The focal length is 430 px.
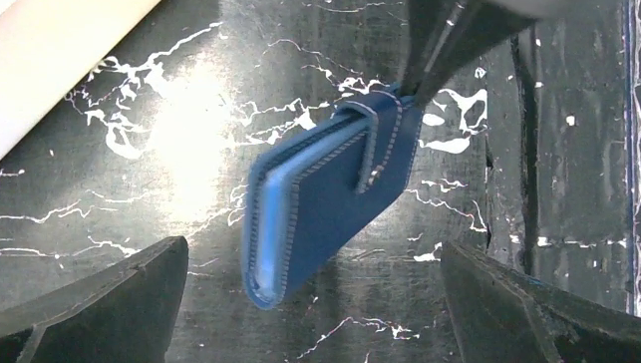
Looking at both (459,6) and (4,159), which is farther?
(4,159)

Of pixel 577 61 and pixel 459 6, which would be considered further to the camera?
pixel 577 61

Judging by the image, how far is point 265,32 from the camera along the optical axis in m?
0.245

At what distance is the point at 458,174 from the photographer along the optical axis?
254mm

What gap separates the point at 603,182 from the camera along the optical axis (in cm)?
26.9

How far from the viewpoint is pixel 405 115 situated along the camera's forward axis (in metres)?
0.173

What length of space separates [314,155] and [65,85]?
6.02 inches

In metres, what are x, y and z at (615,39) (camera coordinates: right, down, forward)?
(0.188, -0.091, 0.276)

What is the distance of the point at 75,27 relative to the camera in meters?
0.191

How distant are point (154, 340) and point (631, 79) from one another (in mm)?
309

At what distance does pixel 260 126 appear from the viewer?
24.1 centimetres

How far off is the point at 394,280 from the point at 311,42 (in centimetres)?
14.4

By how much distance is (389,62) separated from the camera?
0.254 meters

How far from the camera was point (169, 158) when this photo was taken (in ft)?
0.765

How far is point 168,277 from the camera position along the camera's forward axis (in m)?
0.132

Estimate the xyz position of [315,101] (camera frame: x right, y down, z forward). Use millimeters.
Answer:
(-3, -45, 246)

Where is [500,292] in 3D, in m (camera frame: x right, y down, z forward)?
(0.043, 0.026, 0.101)

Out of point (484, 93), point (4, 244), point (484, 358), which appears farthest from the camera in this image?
point (484, 93)

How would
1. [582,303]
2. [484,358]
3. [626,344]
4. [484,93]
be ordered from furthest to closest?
[484,93] → [484,358] → [582,303] → [626,344]

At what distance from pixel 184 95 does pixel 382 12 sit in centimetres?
12.3

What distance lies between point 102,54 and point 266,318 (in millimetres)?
165

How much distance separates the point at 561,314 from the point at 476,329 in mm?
39

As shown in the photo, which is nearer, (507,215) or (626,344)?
(626,344)
